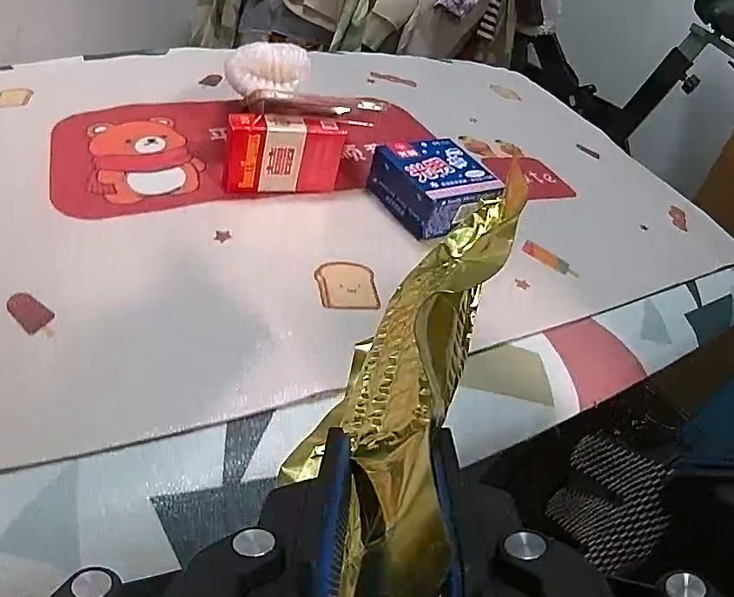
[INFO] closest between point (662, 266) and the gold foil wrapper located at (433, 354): The gold foil wrapper located at (433, 354).
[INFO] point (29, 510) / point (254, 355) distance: 15 centimetres.
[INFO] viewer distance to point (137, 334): 28 centimetres.
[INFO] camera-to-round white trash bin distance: No round white trash bin in this image.
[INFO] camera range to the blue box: 41 centimetres.
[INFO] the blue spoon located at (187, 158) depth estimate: Can't see any blue spoon.
